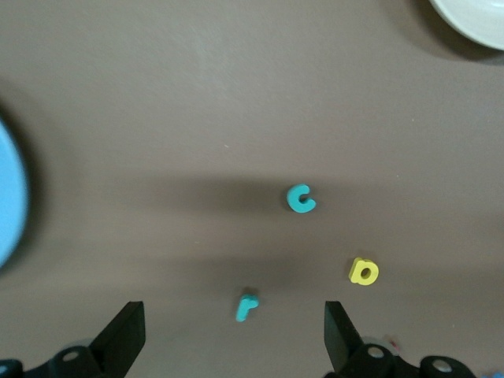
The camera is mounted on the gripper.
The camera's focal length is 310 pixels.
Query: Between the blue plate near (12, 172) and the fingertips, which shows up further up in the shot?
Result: the blue plate near (12, 172)
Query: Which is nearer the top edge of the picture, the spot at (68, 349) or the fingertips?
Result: the fingertips
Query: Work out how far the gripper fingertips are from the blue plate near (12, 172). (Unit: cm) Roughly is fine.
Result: ~21 cm
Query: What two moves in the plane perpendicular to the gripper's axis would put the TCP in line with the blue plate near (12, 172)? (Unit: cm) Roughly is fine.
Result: left 18 cm, then up 7 cm
